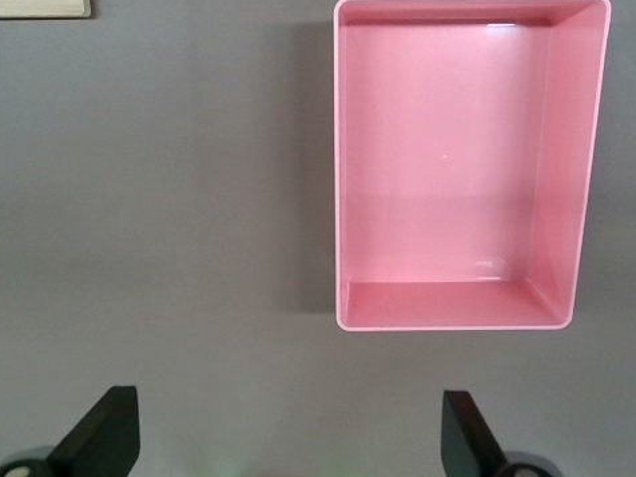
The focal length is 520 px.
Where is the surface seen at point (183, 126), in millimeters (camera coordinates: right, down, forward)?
(-148, -125, 570)

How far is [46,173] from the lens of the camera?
23.31 inches

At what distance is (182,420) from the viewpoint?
2.278 ft

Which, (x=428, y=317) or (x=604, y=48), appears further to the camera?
(x=428, y=317)

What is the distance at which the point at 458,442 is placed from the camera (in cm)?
13.1

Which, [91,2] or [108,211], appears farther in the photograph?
[108,211]

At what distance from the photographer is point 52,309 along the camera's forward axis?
2.124 ft

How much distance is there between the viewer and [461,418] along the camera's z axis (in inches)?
5.14

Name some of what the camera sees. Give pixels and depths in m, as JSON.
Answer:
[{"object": "pink bin", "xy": [465, 306], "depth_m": 0.562}]

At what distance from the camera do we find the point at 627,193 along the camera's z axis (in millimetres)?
576

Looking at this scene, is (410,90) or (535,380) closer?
(410,90)

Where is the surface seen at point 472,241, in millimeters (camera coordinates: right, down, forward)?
(180, 3, 600)

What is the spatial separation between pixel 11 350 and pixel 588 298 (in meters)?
0.72

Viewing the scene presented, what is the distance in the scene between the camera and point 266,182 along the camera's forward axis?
0.59 m

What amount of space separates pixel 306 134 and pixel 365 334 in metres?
0.26

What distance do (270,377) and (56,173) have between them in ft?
1.17

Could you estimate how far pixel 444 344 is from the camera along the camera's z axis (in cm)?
64.6

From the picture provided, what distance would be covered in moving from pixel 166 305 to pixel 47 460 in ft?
1.77
